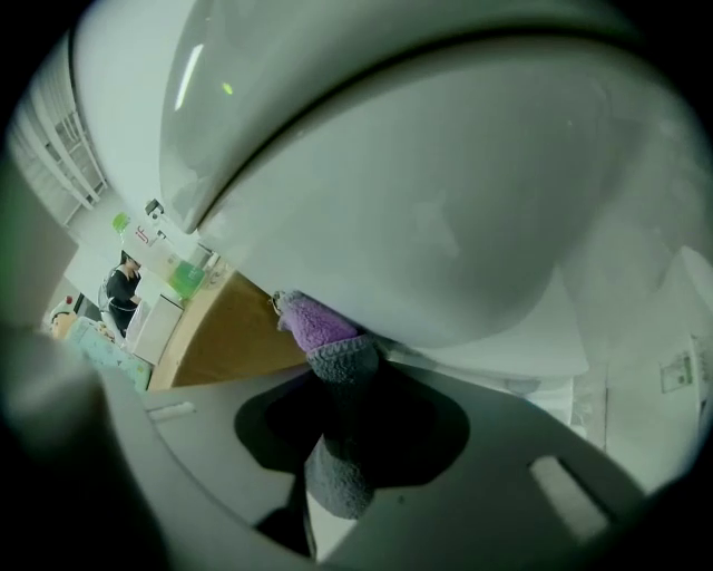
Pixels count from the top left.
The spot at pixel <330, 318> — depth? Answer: 8.9 centimeters
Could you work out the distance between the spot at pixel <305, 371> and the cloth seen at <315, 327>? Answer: 2.5 centimeters
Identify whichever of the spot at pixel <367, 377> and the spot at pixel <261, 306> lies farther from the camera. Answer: the spot at pixel <261, 306>
